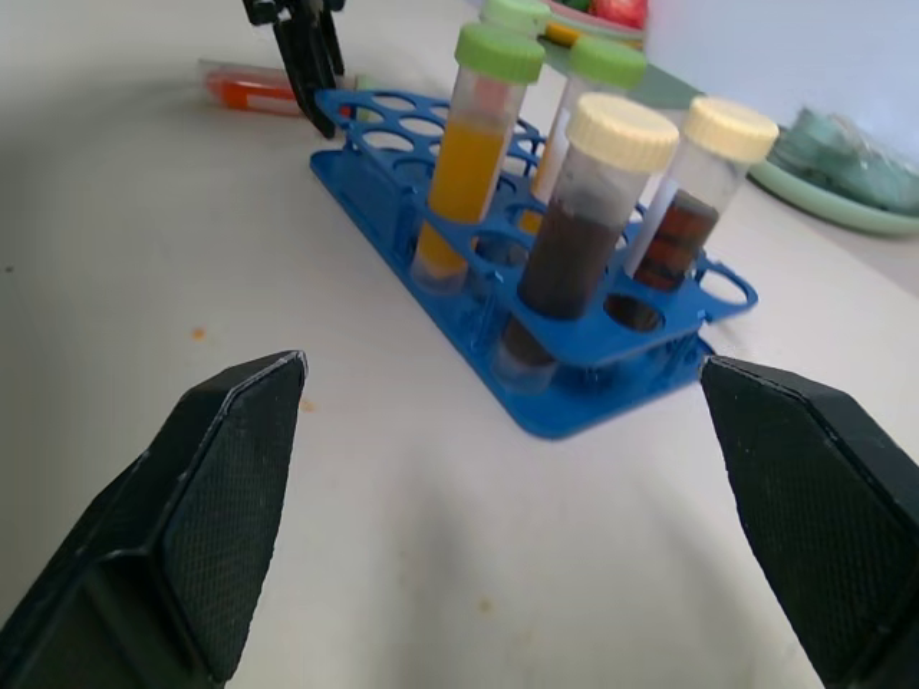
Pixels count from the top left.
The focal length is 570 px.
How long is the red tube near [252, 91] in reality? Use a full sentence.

Measured end to end, the red tube near [252, 91] is approximately 5.7cm.

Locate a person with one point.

I can't spot any person.

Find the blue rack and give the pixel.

[575, 388]

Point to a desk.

[402, 574]

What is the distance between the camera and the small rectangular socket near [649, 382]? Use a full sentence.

I don't see a small rectangular socket.

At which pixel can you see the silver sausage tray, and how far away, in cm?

This photo doesn't show any silver sausage tray.

